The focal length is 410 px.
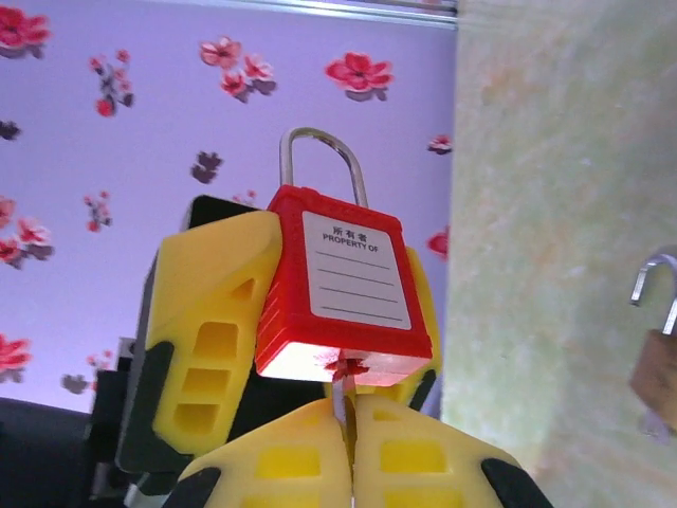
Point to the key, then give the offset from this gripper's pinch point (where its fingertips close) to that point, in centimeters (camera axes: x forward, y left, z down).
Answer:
(341, 386), offset (-0.4, 0.2, -0.8)

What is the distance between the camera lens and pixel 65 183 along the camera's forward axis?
675 mm

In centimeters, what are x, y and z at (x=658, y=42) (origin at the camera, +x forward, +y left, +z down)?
(25.9, -20.1, -13.4)

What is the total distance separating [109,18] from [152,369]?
80.5 centimetres

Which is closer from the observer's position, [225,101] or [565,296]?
[565,296]

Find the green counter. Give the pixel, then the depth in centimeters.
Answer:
[550,213], 36.5 centimeters

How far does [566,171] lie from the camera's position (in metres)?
0.344

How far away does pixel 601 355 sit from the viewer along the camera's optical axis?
0.292m

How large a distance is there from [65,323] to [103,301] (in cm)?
7.0

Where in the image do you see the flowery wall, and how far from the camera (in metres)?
(158, 106), 0.691 metres

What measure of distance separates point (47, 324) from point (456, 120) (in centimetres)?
72.9

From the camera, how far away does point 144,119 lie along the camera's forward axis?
68.8 centimetres

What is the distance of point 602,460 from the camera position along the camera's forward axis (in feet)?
0.937

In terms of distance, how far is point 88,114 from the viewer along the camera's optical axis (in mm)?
680

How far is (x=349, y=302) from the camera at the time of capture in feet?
0.299

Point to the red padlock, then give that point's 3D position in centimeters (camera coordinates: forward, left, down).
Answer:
[349, 286], at (9.4, -0.2, 0.7)

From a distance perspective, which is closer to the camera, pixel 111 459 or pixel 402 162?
pixel 111 459

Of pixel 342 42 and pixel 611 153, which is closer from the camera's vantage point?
pixel 611 153

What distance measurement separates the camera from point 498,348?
446mm

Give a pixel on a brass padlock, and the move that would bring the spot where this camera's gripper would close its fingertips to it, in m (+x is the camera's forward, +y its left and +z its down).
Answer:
(659, 360), offset (0.132, -0.174, 0.022)

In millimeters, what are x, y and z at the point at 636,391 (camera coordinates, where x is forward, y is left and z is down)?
(241, -174, 80)

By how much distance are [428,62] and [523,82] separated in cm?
34.8
